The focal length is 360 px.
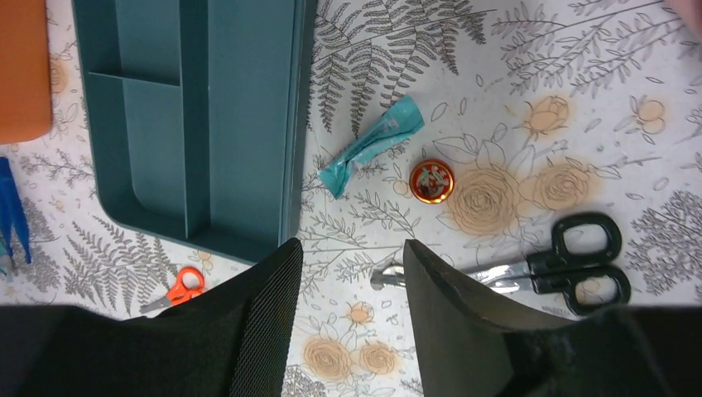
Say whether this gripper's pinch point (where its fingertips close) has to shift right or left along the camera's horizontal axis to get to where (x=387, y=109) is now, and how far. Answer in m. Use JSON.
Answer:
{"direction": "right", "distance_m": 0.020}

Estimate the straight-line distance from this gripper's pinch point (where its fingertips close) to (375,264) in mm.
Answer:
96

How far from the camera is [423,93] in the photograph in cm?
20.0

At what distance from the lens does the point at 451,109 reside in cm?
19.8

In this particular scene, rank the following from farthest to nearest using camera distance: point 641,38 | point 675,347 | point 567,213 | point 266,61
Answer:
1. point 266,61
2. point 567,213
3. point 641,38
4. point 675,347

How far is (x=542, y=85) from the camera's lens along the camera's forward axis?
0.595 feet

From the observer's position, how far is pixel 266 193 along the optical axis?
0.818 feet

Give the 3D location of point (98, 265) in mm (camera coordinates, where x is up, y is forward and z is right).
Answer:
(-58, 330, -238)

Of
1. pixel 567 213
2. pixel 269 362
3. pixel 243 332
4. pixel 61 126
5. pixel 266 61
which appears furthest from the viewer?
pixel 61 126

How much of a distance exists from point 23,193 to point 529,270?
17.02 inches

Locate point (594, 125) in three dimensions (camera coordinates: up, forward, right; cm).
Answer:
(3.9, 18.0, 12.2)

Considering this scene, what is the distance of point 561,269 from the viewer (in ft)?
0.658

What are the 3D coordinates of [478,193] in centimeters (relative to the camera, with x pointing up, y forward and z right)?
(0.6, 20.7, 7.2)

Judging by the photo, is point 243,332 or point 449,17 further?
point 449,17

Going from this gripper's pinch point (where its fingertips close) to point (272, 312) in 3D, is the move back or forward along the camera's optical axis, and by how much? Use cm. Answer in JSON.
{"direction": "back", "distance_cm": 5.4}

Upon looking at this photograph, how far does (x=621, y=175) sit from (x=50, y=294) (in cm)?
50.0

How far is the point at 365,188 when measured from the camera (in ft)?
0.745

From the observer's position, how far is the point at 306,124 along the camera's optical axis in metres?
0.225

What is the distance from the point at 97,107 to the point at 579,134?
0.302 meters

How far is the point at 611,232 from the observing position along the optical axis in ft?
0.615

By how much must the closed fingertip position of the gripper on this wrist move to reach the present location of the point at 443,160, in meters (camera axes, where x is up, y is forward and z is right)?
(0.043, 0.058, 0.052)

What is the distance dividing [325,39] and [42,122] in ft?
0.809

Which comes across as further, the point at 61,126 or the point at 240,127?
the point at 61,126

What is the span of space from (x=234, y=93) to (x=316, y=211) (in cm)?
9.4

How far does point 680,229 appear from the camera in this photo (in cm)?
18.2

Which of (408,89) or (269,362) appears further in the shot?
(408,89)

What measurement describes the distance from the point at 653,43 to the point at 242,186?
243 mm
